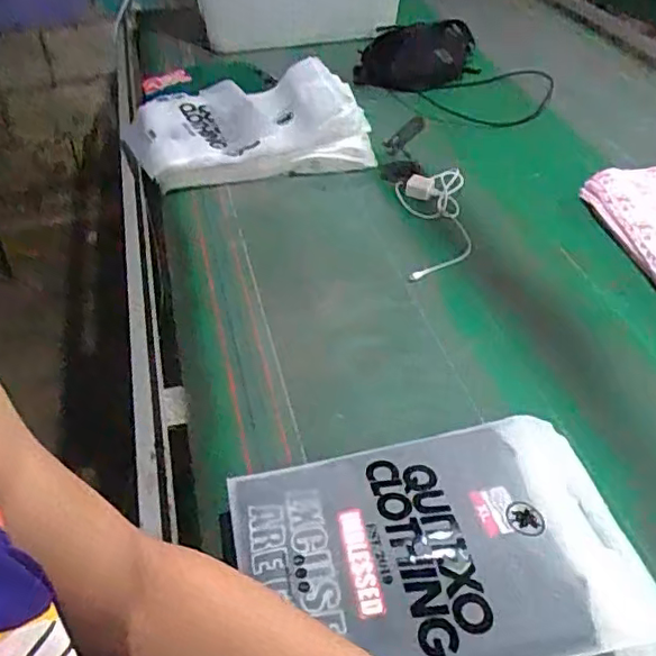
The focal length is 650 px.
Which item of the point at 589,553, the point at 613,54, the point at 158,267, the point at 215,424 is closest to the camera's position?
the point at 589,553

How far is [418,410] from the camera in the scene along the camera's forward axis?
0.81m

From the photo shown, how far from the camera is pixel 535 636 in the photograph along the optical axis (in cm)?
52.7

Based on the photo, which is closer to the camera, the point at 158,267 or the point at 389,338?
the point at 389,338

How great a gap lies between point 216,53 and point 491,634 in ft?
5.62

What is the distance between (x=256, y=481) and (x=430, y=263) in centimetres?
50.0

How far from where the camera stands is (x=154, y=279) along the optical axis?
3.331ft

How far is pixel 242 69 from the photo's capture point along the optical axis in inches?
67.72

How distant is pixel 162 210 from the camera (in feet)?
3.82

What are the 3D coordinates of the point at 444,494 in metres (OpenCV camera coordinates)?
(0.112, 0.161, 0.623)

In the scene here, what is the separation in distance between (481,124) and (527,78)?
228mm

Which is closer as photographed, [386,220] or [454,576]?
[454,576]

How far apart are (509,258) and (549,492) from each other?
50.2 centimetres

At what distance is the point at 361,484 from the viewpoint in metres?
0.65

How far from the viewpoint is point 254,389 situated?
0.84m

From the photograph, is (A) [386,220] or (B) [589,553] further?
(A) [386,220]

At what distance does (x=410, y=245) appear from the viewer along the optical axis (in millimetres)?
1061

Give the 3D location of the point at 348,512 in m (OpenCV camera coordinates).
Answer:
(0.020, 0.177, 0.620)

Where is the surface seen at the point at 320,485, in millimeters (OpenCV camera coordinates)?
(-7, 160, 655)

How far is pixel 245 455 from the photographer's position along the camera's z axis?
0.76m

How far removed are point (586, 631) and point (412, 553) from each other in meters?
0.15

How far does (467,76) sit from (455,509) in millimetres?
1191

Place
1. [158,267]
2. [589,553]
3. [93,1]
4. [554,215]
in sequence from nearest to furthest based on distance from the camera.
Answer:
[589,553] < [158,267] < [554,215] < [93,1]
